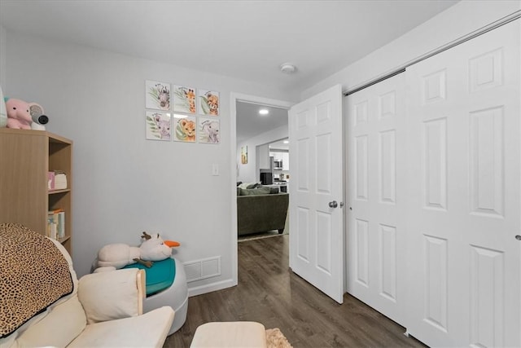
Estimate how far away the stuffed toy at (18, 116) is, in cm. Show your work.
Endpoints: (17, 98), (17, 129)
Actual size ≈ 18.6 cm
Size in pixels = 129 - 98 = 31 px
Focal length ≈ 230 px
Distance from the camera = focal length × actual size / size in pixels = 230 × 18.6 / 31 = 138.0 cm
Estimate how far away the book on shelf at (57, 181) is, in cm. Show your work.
Endpoints: (47, 180), (67, 180)
Actual size ≈ 13.7 cm
Size in pixels = 67 - 47 = 20 px
Distance from the camera = focal length × actual size / size in pixels = 230 × 13.7 / 20 = 157.6 cm
